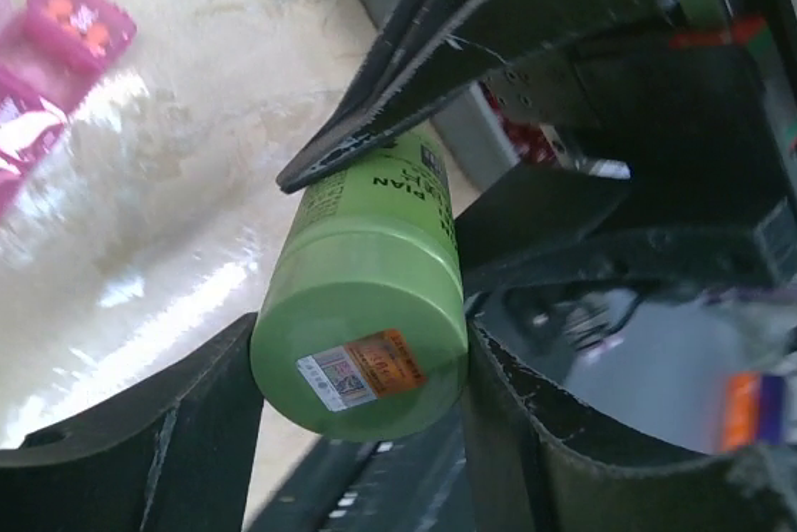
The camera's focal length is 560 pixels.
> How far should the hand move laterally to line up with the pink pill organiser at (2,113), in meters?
0.146 m left
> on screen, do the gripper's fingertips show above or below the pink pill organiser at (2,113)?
below
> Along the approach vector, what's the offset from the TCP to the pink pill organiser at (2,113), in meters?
0.101 m
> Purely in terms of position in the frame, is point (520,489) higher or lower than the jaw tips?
lower
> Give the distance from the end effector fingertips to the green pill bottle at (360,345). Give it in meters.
0.028 m
